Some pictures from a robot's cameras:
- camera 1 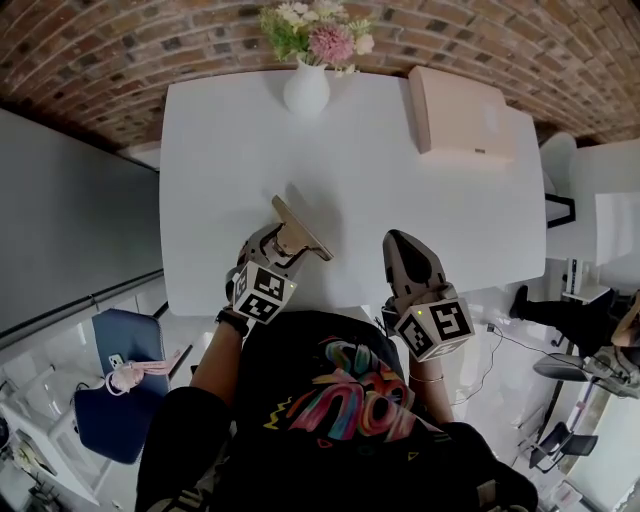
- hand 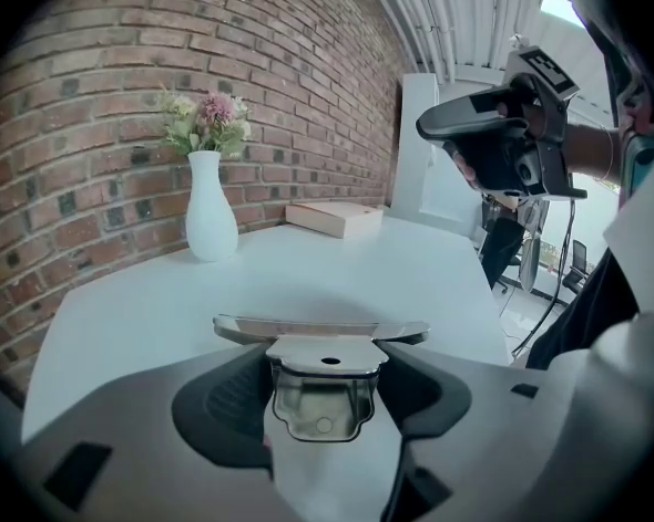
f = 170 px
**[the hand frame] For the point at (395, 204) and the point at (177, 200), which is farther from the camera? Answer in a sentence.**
Looking at the point at (395, 204) and the point at (177, 200), the one further back is the point at (395, 204).

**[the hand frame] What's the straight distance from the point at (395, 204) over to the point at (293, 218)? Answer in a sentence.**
The actual distance between the point at (395, 204) and the point at (293, 218) is close to 112.6 centimeters.

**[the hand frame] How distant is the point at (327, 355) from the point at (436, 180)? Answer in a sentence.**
A straight line from the point at (436, 180) to the point at (327, 355) would be 264.0 centimeters long.

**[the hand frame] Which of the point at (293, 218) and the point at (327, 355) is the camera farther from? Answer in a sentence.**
Checking the point at (293, 218) against the point at (327, 355), the farther from the camera turns out to be the point at (293, 218).

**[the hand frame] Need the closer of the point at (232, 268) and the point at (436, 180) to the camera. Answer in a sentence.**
Weighing the point at (232, 268) against the point at (436, 180) for camera distance, the nearer is the point at (232, 268).

